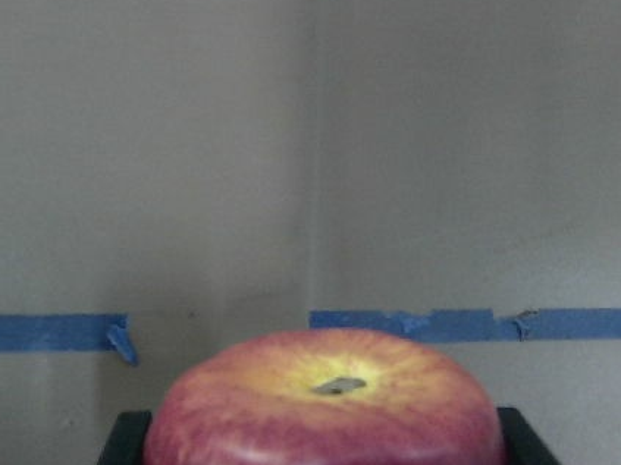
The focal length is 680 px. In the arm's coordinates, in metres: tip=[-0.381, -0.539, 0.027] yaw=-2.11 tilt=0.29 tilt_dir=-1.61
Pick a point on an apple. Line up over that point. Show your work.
Apple: pixel (322, 434)
Spot straight below the gripper: (315, 435)
Gap right in the image ≈ -0.005 m
Gap up in the image ≈ 0.008 m
Image right, in the arm's axes = (cos(yaw), sin(yaw)) = (cos(-2.11), sin(-2.11)) = (-0.513, -0.858)
Image up, in the arm's axes = (-sin(yaw), cos(yaw)) = (0.858, -0.513)
Move = gap right × image right + gap up × image up = -0.005 × (-0.513, -0.858) + 0.008 × (0.858, -0.513) = (0.009, 0.000) m
Target = tip + move = (-0.381, -0.539) + (0.009, 0.000) = (-0.372, -0.539) m
Distance to move = √(0.009² + 0.000²) = 0.009 m
Lined up before moving (within 0.02 m)? 0.009 < 0.02, so yes
